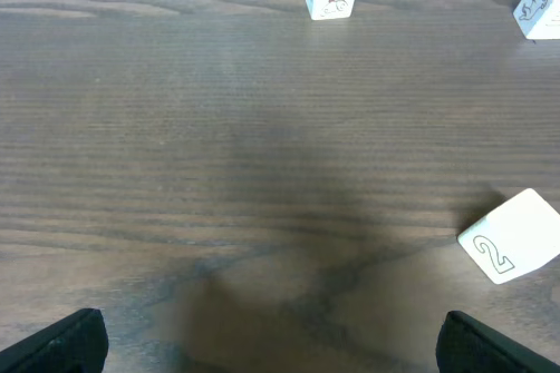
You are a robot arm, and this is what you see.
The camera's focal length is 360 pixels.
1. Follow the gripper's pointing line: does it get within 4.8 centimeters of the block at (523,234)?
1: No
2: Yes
1
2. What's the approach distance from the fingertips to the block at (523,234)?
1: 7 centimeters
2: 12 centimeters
1
